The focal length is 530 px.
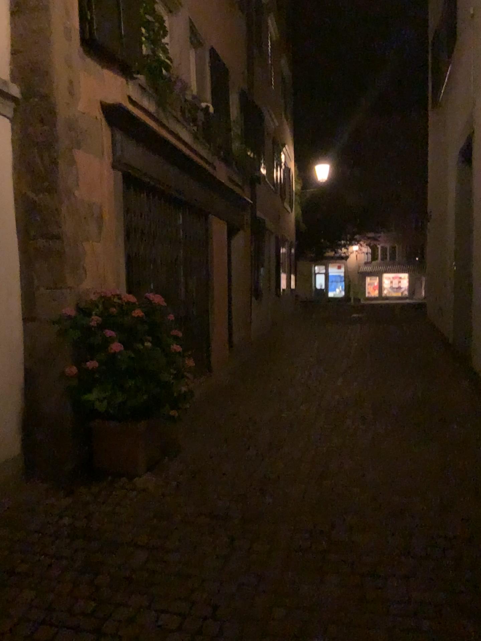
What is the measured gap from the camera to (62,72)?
12.2 ft

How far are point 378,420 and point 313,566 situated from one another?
2405 millimetres

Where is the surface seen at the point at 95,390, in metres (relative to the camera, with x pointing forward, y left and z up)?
(3.59, 0.97, -0.52)

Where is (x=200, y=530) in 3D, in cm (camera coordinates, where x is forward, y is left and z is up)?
(303, 22, -123)

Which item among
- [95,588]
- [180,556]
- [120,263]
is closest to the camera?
[95,588]

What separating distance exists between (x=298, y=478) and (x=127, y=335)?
1569mm

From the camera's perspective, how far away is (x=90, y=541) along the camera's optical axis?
294 centimetres

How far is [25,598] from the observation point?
2426 mm

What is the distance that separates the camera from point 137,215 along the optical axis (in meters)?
4.79

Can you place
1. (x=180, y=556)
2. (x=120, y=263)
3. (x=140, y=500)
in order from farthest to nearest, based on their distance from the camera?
(x=120, y=263), (x=140, y=500), (x=180, y=556)

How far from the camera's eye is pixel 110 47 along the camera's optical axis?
13.7ft

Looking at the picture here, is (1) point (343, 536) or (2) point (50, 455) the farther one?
(2) point (50, 455)

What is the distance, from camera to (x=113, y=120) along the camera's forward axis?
4.23 metres

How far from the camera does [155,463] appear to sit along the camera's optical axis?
3.97m

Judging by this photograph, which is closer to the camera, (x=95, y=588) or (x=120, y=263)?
(x=95, y=588)

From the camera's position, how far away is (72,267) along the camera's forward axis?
3.78m

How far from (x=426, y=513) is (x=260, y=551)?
1018 mm

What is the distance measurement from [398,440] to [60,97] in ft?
11.9

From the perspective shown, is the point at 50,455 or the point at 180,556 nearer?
the point at 180,556

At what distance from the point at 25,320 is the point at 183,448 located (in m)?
1.59

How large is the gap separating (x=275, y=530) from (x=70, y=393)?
1.64 meters

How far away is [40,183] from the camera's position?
363 centimetres

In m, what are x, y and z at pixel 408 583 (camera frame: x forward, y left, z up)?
(2.47, -0.78, -1.25)
